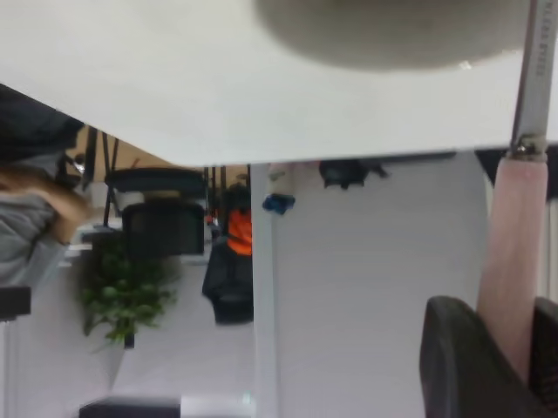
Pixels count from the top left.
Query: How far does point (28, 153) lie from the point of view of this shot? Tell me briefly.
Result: I'd estimate 1.33m.
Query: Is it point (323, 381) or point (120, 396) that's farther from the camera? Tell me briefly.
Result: Point (120, 396) is the farther one.
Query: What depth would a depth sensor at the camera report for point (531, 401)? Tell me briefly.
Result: Looks like 0.08m.
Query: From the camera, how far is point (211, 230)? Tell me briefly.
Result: About 3.36m.
